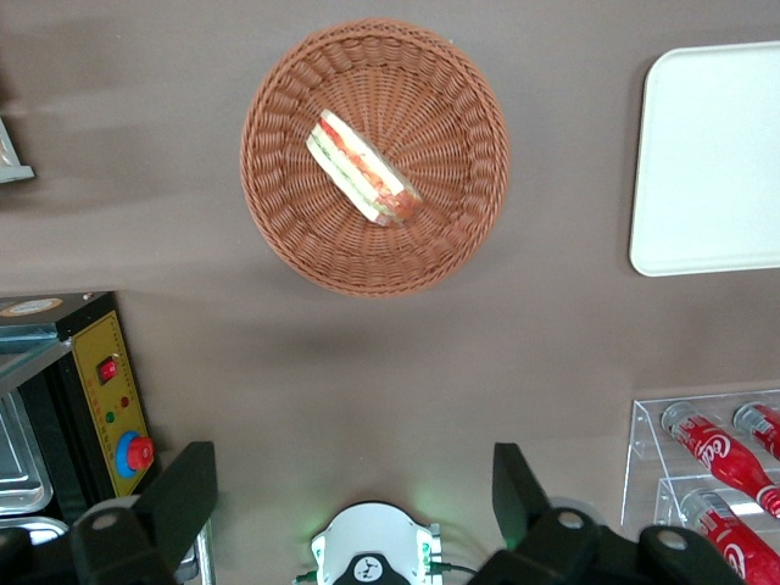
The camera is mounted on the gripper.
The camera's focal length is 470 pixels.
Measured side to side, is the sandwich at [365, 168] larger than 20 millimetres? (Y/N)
Y

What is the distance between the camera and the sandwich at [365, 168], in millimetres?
471 millimetres from the camera.

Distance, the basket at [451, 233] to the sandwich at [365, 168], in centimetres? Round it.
Estimated: 15 centimetres.

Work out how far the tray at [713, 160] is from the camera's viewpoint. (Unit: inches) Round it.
23 inches or so.

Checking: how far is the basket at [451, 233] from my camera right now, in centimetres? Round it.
That's 57 centimetres.

